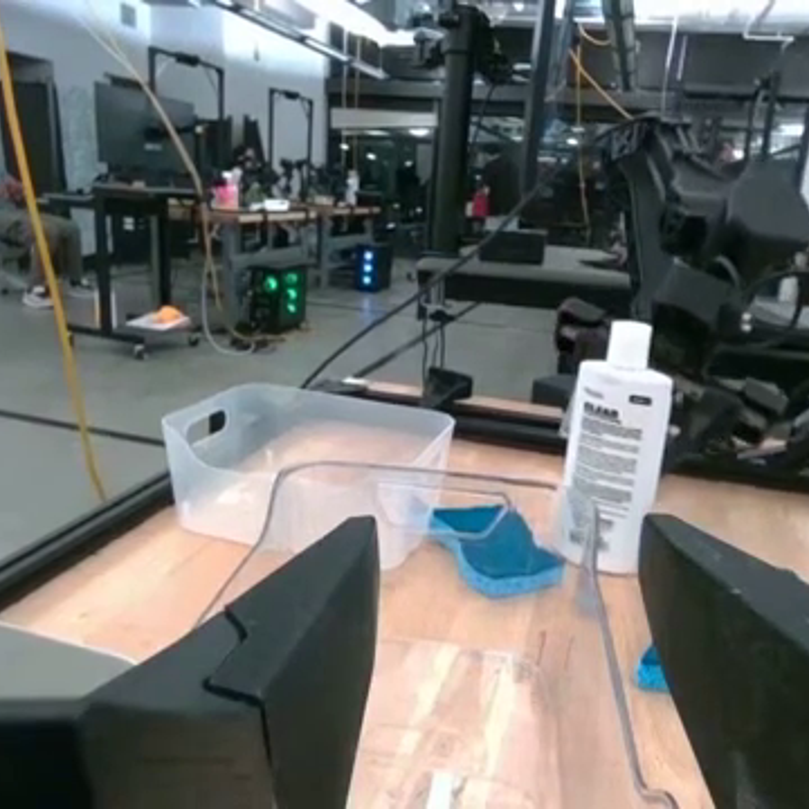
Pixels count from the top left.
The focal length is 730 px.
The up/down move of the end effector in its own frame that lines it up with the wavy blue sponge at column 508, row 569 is 21.8 centimeters down.
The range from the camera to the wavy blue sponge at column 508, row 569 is 50.2 centimeters.
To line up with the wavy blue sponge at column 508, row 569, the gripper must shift right.
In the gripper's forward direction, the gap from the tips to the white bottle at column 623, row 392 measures 36.8 centimeters.
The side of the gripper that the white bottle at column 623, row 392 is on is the right.
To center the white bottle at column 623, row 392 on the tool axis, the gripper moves 11.3 centimeters right and 9.9 centimeters down.
